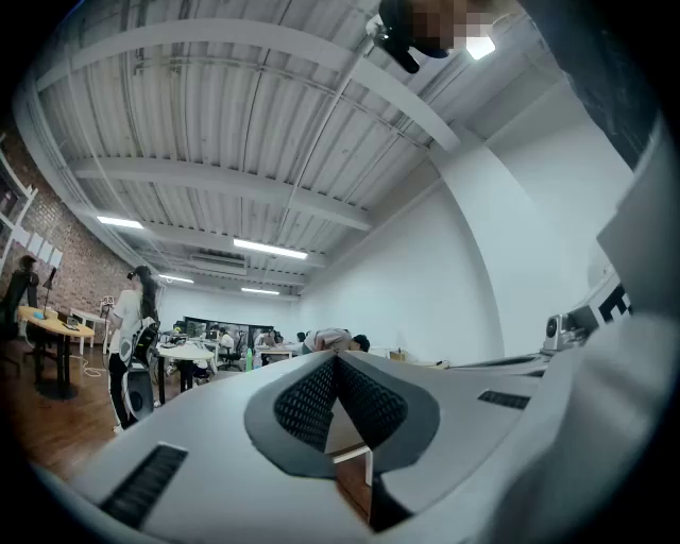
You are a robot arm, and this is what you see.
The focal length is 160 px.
the depth at the surface at (x=318, y=279)?
Answer: Roughly 448 centimetres
Say the depth of the surface at (x=364, y=304).
Answer: Roughly 269 centimetres
is the surface at (x=385, y=233) behind the surface at (x=401, y=325) depth-wise
Answer: Yes
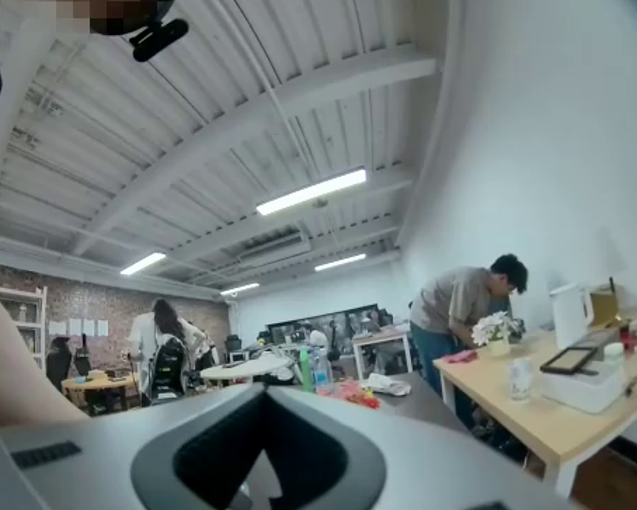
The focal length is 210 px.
the depth at the surface at (x=333, y=253)?
Answer: Roughly 525 centimetres
Say the depth of the surface at (x=129, y=233).
Answer: Roughly 275 centimetres
is the surface at (x=93, y=260) behind the surface at (x=89, y=142) depth-wise
Answer: Yes
